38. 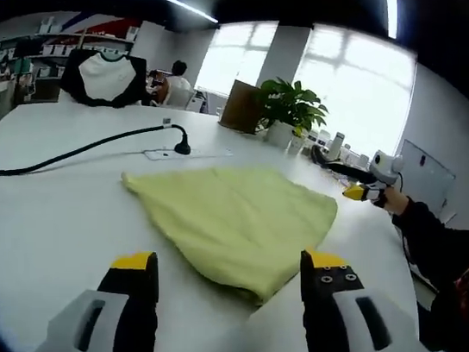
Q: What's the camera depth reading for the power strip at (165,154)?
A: 13.6in
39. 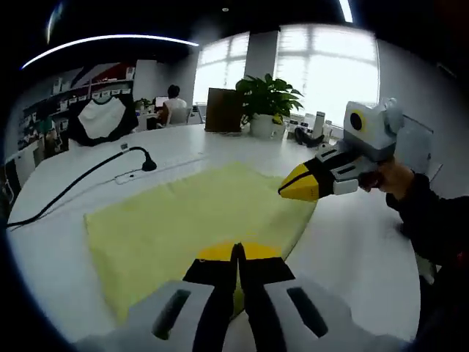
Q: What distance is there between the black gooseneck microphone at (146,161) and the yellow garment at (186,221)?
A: 8.3in
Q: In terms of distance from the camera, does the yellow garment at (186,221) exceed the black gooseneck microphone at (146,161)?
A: nope
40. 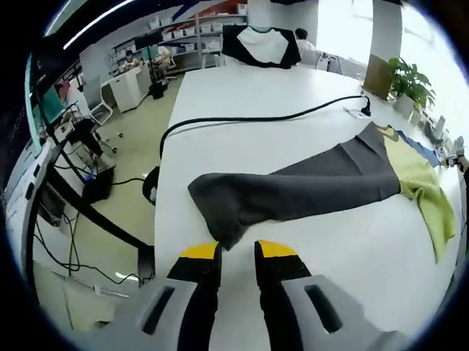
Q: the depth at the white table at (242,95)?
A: 13.6in
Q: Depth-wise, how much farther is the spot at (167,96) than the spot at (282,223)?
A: 90.9in
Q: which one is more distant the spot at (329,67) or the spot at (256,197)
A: the spot at (329,67)
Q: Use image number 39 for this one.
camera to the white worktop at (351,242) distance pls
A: 6.6in
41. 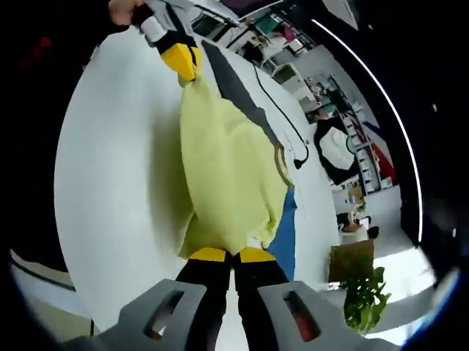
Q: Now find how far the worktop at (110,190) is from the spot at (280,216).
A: 13.0in
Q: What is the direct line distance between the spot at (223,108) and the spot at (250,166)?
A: 5.4in
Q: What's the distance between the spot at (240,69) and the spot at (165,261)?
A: 24.0in
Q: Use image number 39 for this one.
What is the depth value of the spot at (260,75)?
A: 91.9in
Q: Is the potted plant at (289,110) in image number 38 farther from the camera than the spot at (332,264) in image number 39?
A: yep
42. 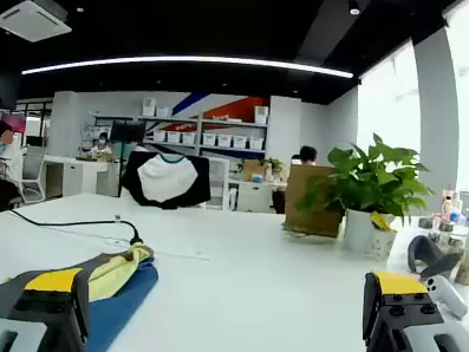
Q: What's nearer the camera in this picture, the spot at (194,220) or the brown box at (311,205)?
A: the brown box at (311,205)
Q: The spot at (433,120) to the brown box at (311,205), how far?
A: 90.3in
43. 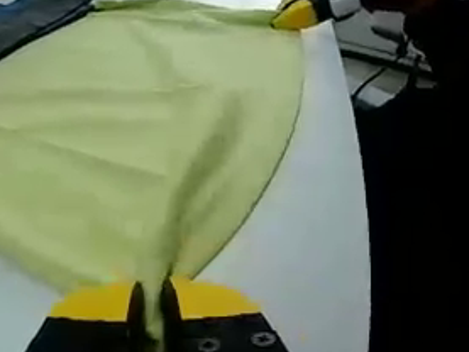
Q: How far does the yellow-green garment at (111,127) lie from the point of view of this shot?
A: 7.6in
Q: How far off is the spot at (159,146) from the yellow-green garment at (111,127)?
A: 1.4in
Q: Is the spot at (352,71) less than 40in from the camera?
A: nope
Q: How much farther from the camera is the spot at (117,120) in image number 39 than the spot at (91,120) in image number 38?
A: 10.0in
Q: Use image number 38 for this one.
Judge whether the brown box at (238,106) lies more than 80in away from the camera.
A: nope
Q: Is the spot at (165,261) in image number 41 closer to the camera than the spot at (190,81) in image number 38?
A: yep
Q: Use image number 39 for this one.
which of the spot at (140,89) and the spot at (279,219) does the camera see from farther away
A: the spot at (140,89)
